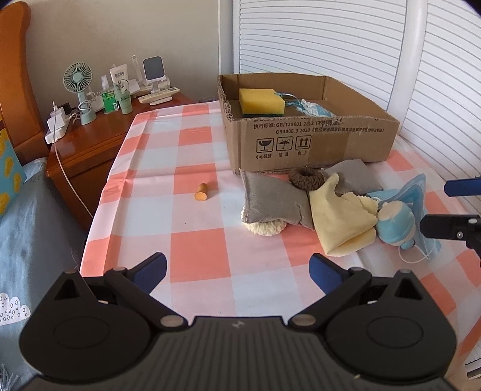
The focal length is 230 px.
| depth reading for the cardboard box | 249 millimeters |
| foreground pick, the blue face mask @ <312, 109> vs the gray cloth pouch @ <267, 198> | The gray cloth pouch |
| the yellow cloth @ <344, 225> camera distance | 188 millimeters |
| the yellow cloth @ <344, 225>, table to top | 31 millimeters |
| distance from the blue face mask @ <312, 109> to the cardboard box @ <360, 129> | 112 millimeters |
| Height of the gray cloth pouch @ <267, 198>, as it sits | 29 millimeters |
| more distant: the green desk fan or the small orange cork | The green desk fan |
